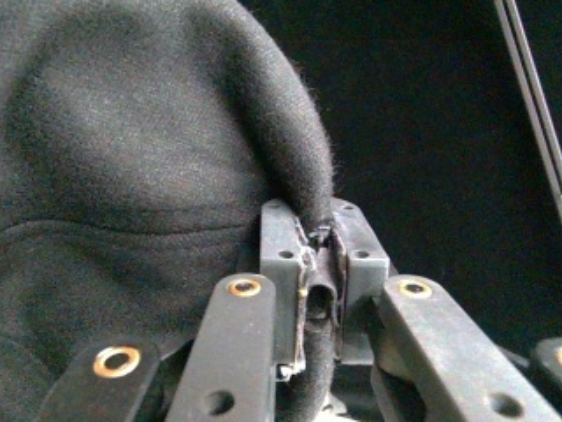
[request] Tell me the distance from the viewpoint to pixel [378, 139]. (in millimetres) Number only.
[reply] 1059
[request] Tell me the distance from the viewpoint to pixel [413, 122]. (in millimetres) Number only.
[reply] 1005
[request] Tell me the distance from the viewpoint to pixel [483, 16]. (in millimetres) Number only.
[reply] 875
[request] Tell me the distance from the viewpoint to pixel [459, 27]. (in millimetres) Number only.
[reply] 903
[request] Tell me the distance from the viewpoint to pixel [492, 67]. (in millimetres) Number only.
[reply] 890
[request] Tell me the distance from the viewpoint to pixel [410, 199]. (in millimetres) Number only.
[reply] 1061
